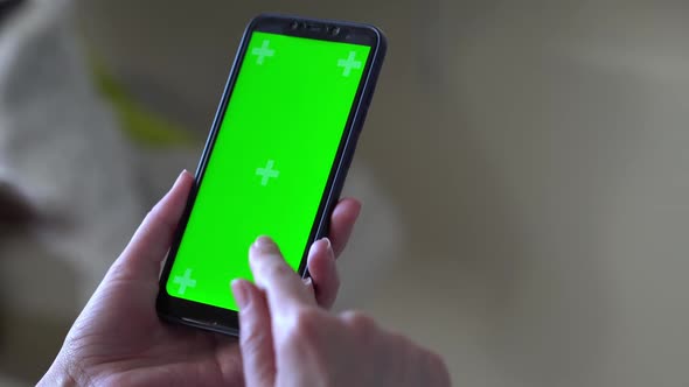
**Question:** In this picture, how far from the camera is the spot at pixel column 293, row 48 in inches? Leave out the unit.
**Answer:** 25.1

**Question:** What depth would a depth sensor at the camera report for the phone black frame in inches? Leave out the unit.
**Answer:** 23.7

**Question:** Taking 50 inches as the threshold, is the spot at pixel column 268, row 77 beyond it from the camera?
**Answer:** No.

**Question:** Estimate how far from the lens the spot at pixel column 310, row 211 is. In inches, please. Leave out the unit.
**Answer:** 23.8

